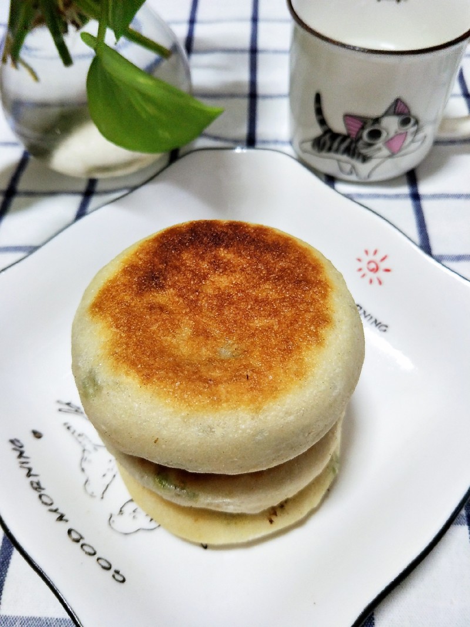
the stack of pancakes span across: 3.4 inches
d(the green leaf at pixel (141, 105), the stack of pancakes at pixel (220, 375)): 4.4 inches
